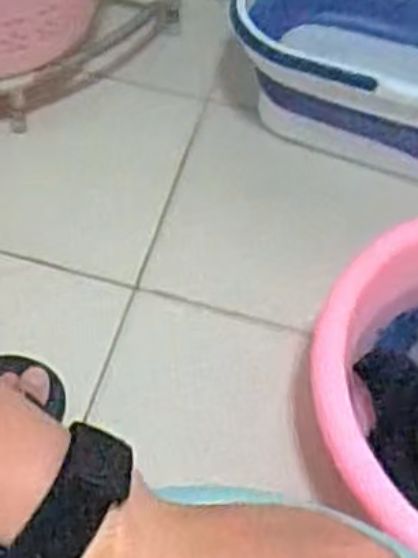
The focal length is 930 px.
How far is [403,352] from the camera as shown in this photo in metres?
0.860

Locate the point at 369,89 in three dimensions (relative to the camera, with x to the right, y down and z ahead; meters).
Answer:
(0.159, -0.190, 0.943)

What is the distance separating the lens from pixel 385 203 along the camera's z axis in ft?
3.498

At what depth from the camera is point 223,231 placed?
1147 mm

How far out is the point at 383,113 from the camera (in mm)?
971

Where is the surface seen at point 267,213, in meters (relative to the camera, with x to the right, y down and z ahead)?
(0.068, -0.079, 1.127)

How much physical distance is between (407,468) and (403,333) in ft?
0.398

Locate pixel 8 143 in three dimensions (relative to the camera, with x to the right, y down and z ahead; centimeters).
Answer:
(-24.2, -16.4, 110.3)

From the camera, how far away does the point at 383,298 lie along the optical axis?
2.925ft

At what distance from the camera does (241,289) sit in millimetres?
1158

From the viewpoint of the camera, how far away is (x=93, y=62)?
44.11 inches

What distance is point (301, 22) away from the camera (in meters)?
1.110

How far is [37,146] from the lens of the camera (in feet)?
3.642

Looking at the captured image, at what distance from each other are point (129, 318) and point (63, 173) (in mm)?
228
